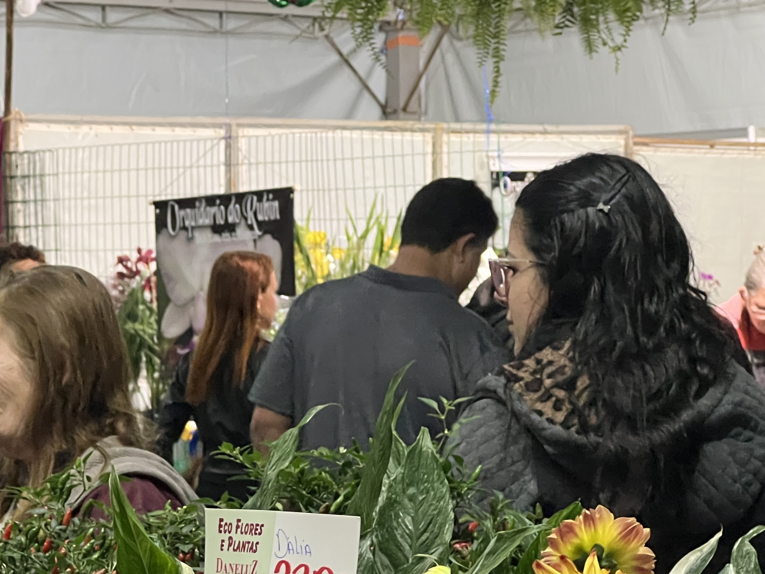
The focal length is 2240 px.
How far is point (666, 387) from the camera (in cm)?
348.2
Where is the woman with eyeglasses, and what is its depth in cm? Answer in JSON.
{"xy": [631, 384], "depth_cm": 347.1}
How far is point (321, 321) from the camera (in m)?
4.809
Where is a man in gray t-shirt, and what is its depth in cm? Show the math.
Location: (387, 330)
Opposite edges: (266, 443), (496, 215)
Size in the image = sqrt((496 - 266)^2 + (443 - 215)^2) = 324 px
Real size: about 68.9 cm
Distance = focal length * real size / size in the image = 2240 * 68.9 / 324 = 476.3 cm
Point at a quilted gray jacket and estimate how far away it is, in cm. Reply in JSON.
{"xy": [716, 478], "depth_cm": 347.0}
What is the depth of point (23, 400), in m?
3.966
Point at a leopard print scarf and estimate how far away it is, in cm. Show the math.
Location: (552, 387)
Opposite edges: (526, 357), (592, 430)
Size in the image = sqrt((592 - 526)^2 + (430 - 357)^2) = 98 px
Real size: about 15.4 cm
Distance = focal length * real size / size in the image = 2240 * 15.4 / 98 = 352.0 cm
